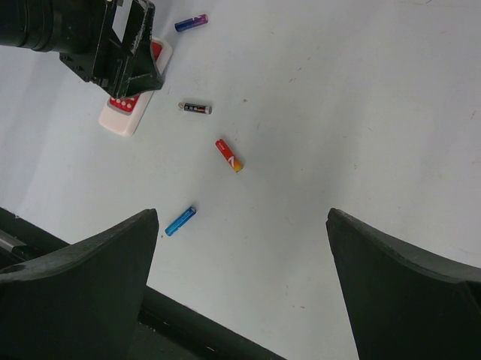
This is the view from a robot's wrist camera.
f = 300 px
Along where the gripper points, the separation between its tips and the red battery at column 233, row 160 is 14.4 centimeters.
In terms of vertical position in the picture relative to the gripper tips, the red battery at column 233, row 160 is further up.
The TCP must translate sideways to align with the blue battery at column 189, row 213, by 6.1 centimeters to the left.
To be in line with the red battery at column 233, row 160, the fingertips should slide 1.0 centimeters to the left.
